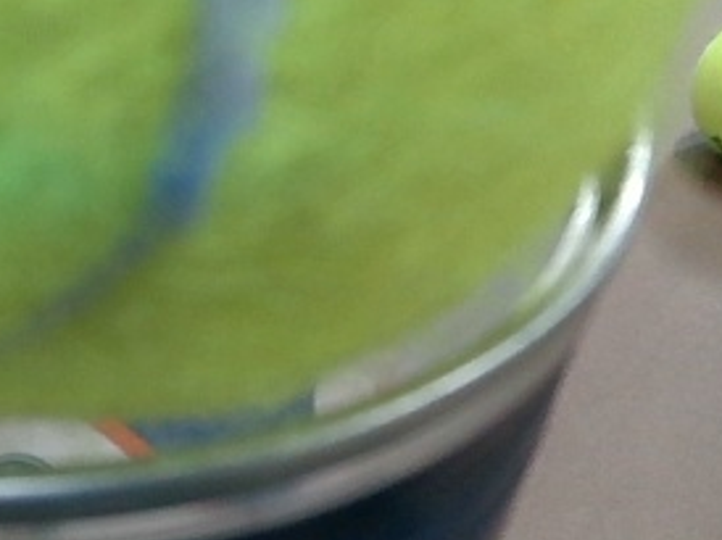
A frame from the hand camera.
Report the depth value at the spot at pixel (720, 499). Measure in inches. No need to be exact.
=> 13 in.
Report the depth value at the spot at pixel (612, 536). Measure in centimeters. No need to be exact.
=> 30 cm.
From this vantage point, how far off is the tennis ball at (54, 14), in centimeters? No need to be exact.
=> 5 cm.
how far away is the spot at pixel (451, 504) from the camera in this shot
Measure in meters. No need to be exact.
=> 0.06 m.
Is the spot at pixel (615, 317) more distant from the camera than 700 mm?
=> No.
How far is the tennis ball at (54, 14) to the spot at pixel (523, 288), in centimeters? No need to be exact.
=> 4 cm.
